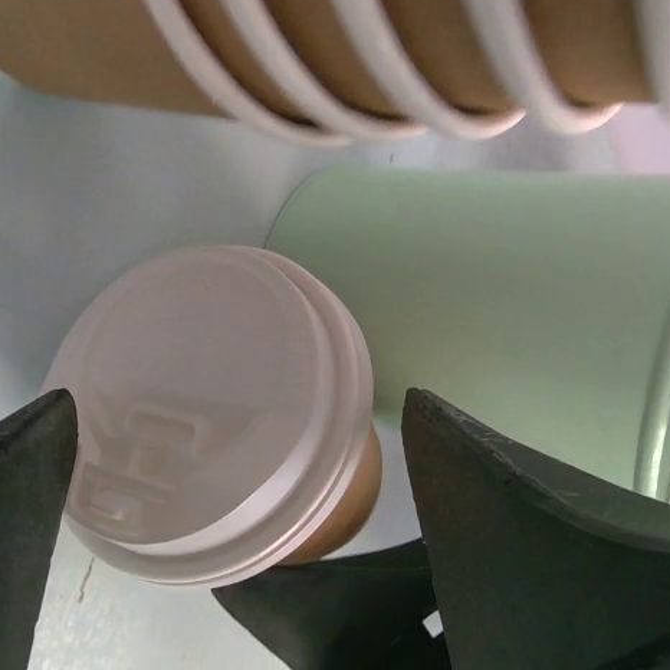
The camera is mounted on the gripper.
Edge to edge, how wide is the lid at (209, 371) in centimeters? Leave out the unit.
6.9
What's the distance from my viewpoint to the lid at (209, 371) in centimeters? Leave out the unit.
14.2
